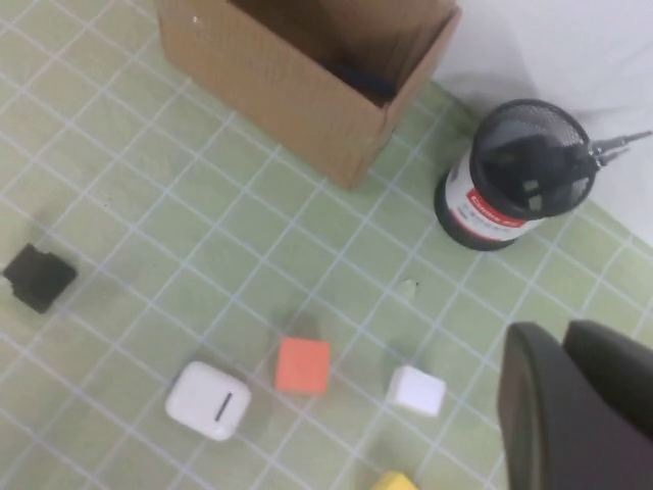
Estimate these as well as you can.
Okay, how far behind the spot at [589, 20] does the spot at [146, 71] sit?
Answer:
roughly 0.120 m
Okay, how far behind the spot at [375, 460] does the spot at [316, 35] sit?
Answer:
roughly 0.089 m
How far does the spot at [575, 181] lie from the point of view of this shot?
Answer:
roughly 0.454 m
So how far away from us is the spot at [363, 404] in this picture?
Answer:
roughly 0.479 m
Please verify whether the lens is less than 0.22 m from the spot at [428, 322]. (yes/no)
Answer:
no
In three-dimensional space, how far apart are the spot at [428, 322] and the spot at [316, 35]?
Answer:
roughly 0.275 m
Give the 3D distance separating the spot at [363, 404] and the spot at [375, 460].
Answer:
roughly 0.042 m
